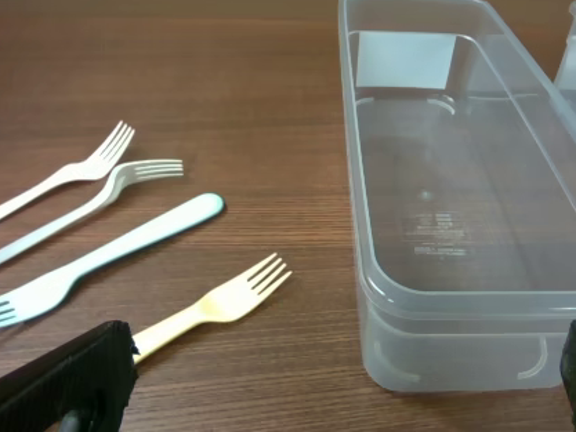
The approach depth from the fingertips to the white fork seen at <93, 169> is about 9.4 in.
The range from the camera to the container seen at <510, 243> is 12.4 in.
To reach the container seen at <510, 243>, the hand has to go right.
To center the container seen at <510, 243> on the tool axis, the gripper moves 4.4 in right and 4.0 in down.
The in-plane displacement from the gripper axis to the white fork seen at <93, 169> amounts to 7.7 in left and 2.6 in down.
